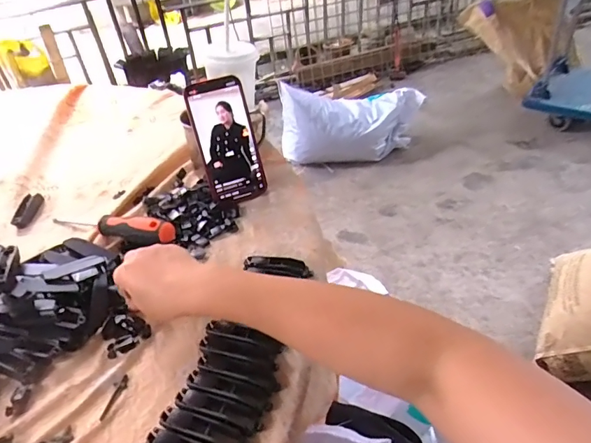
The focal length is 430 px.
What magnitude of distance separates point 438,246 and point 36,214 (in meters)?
1.134

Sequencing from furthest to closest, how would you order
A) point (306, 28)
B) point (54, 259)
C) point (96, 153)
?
point (306, 28) > point (96, 153) > point (54, 259)

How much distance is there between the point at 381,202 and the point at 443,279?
344 mm

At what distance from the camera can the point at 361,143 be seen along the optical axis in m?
1.562

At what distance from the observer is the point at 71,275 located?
443 millimetres

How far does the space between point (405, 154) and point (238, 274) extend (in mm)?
1314

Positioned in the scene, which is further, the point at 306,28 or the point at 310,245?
the point at 306,28

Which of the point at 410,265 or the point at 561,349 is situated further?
the point at 410,265

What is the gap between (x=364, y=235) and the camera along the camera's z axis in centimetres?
144.7

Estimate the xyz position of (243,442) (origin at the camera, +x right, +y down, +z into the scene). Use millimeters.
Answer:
(-41, 174, 334)

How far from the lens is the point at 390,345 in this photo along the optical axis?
30.5 centimetres

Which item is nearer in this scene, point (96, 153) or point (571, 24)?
point (96, 153)

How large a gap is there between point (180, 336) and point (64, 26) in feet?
6.467

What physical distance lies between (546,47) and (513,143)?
0.349m

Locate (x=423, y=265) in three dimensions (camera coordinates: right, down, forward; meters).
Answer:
(0.389, 0.133, 1.324)

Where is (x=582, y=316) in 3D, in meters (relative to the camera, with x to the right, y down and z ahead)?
(0.655, 0.217, 1.012)

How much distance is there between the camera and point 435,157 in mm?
1515

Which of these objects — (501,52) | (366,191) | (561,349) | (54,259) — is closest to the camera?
(54,259)

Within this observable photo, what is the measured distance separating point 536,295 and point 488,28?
0.806 meters

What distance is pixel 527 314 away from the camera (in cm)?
119.6

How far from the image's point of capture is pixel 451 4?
1652 millimetres

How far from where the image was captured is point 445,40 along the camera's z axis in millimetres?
1666

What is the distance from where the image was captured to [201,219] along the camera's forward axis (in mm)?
532
